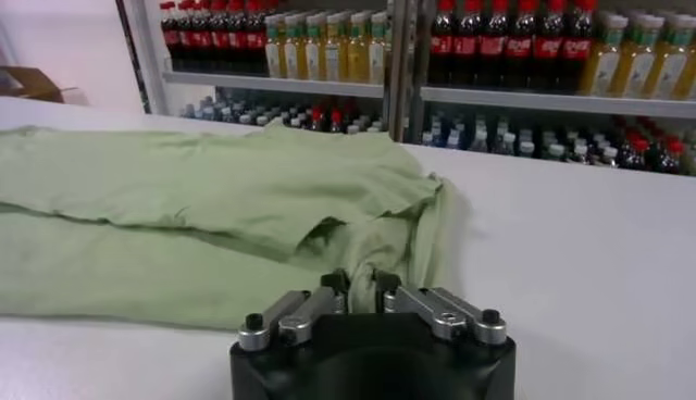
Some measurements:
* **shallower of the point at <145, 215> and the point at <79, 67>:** The point at <145, 215>
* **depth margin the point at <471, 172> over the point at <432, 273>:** 0.13 m
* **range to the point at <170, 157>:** 0.41 m
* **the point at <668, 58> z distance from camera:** 0.88 m
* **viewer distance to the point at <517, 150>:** 1.11 m
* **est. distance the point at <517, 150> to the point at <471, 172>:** 0.83 m
